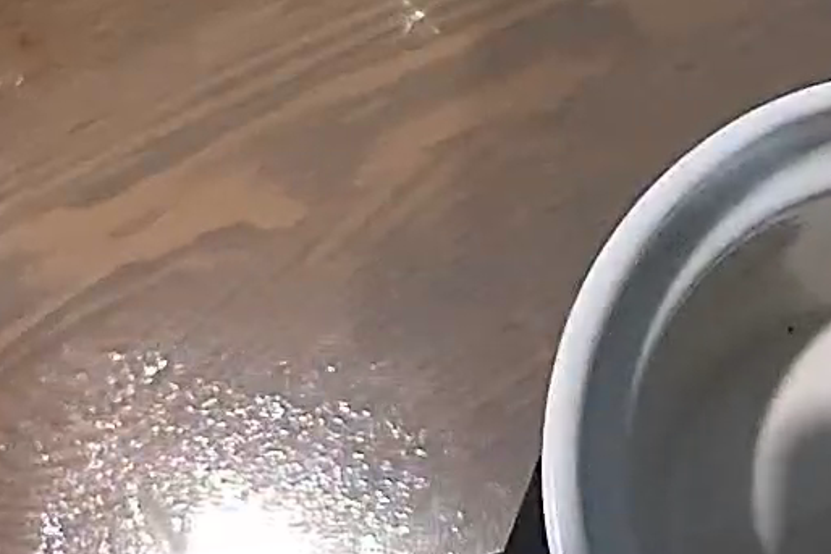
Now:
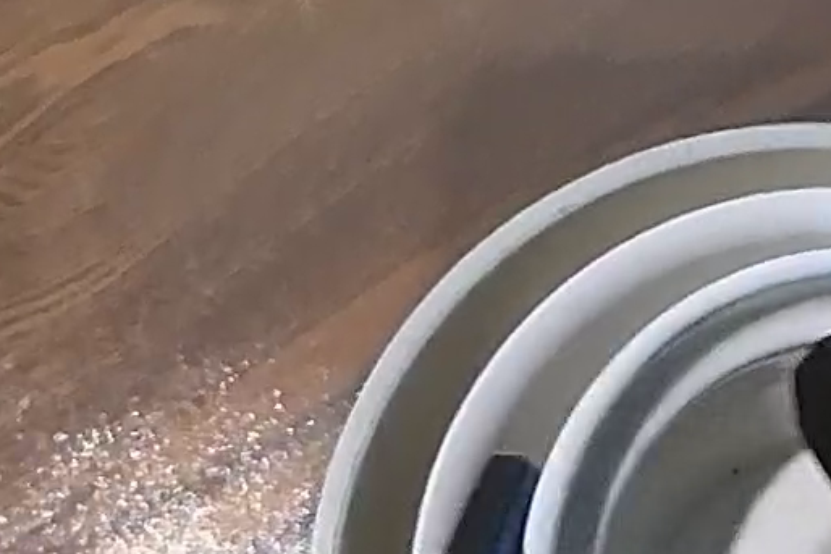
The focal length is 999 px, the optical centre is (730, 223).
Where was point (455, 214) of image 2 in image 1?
out of view
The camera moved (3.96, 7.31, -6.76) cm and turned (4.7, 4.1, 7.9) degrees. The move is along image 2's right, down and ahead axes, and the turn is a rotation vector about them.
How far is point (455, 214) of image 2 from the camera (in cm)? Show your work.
Same point in image 1: out of view, so can't triangulate
Depth by eye ~ 20.4 cm
